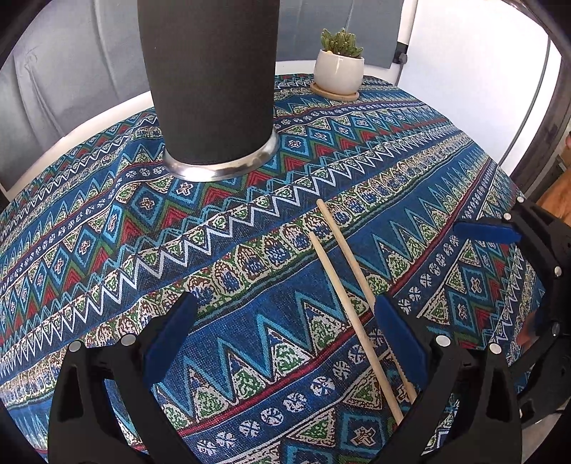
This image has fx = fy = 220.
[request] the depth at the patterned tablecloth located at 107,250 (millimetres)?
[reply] 126 millimetres
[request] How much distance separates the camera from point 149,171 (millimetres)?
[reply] 172 millimetres
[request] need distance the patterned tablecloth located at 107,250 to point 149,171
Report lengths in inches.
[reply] 3.3 inches
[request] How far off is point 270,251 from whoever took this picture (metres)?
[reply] 0.138 metres
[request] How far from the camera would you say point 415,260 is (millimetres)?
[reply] 140 millimetres
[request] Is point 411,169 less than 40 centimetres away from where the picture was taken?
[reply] Yes
